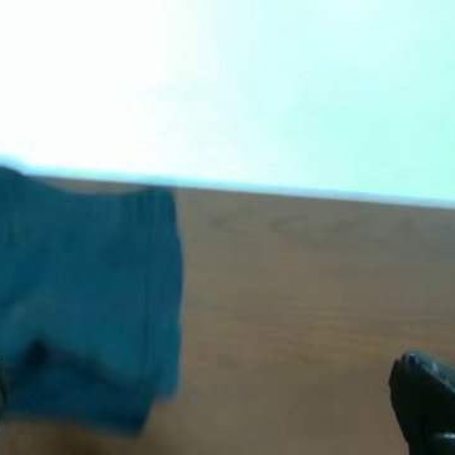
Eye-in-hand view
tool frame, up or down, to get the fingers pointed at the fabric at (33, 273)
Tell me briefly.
Move down.
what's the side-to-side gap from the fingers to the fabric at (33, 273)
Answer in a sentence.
In the left-right direction, the fabric at (33, 273) is displaced from the claw by 13.2 cm left.
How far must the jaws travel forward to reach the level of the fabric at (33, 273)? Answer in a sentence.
The fabric at (33, 273) lies ahead of the gripper tips, along the gripper axis, by 20.6 cm.
